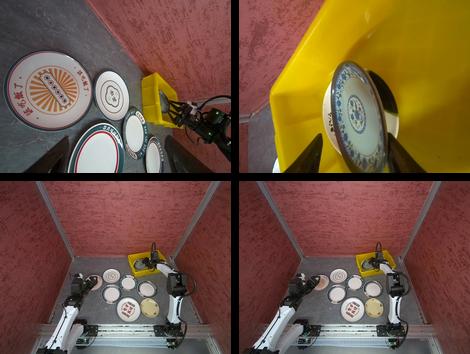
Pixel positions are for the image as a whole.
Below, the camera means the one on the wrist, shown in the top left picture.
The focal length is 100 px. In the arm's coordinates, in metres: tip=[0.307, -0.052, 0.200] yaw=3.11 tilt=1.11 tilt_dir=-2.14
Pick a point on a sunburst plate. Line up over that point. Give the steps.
Sunburst plate: pixel (48, 90)
Spot straight below the gripper: (53, 136)
Offset right in the picture: about -0.034 m
Offset up in the picture: about 0.091 m
Picture right, in the arm's axes = (cos(yaw), sin(yaw)) = (cos(3.11), sin(3.11)) = (-1.000, 0.032)
Picture up, in the arm's axes = (-sin(yaw), cos(yaw)) = (-0.032, -1.000)
Move = offset right * picture right + offset up * picture up = -0.034 * (-1.000, 0.032) + 0.091 * (-0.032, -1.000) = (0.031, -0.092) m
Goal = tip + move = (0.307, -0.052) + (0.031, -0.092) = (0.338, -0.144) m
Length of the move = sqrt(0.031^2 + (-0.092)^2) = 0.097 m
Already lined up (within 0.02 m)? 0.097 >= 0.02, so no
